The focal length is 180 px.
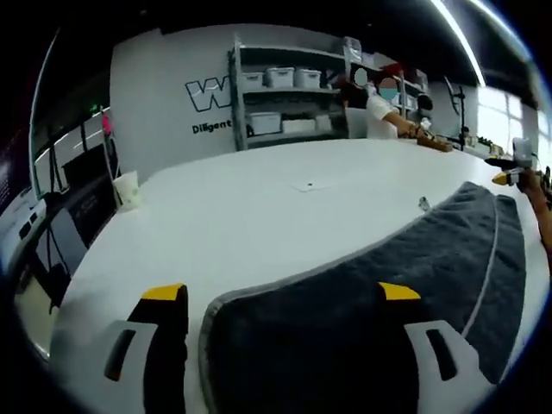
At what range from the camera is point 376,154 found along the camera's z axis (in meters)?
0.634

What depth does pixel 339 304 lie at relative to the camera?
0.127 meters

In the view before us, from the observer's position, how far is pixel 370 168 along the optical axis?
1.534ft

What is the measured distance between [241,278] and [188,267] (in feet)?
0.226

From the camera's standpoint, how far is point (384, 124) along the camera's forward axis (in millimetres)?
1195

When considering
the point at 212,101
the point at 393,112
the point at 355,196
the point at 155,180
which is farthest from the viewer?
the point at 212,101

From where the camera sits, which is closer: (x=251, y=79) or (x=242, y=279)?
(x=242, y=279)

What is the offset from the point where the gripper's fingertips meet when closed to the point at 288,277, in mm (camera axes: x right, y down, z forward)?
(11, 14, 37)

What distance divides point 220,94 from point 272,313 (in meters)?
2.602

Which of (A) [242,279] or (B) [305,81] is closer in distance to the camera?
(A) [242,279]

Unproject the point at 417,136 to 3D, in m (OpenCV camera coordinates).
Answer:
(1.025, -0.524, 0.998)

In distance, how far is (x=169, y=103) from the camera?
178.0 cm

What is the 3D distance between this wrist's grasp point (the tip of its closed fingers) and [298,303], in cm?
3.3

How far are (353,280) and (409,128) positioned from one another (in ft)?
4.749

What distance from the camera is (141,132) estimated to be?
1669 mm

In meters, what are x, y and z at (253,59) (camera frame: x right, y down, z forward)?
(-0.351, -1.949, 1.808)

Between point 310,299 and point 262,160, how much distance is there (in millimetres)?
545

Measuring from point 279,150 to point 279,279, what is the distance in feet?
2.241

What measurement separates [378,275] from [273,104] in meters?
2.713

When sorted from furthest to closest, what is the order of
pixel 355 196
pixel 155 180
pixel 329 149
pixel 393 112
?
pixel 393 112 > pixel 329 149 > pixel 155 180 > pixel 355 196

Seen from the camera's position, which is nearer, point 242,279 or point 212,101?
point 242,279

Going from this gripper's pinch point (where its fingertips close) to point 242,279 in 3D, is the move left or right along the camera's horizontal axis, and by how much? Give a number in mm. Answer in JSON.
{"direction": "left", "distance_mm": 34}

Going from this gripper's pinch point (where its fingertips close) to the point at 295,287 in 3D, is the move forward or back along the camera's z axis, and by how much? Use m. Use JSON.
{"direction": "forward", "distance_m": 0.024}

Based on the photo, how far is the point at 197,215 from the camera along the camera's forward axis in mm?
299

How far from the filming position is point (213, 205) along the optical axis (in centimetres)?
32.8

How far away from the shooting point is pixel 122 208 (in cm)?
36.2

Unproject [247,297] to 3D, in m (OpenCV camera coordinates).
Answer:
(-0.027, 0.076, 0.139)
